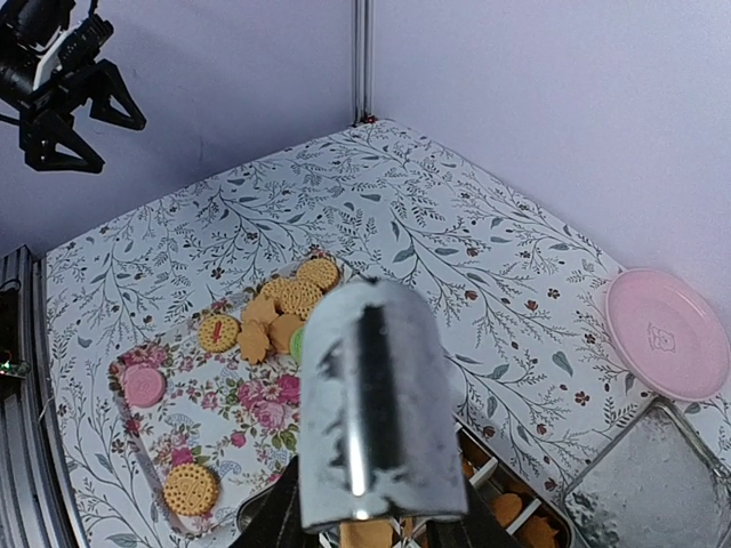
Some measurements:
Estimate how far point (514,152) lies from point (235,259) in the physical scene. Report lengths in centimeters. about 44.7 centimeters
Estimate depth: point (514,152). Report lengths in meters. about 0.570 meters
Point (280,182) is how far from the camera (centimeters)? about 59.8 centimeters
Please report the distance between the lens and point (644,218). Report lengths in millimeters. about 432 millimeters
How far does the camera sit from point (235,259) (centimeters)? about 47.5 centimeters
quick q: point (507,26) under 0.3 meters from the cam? no
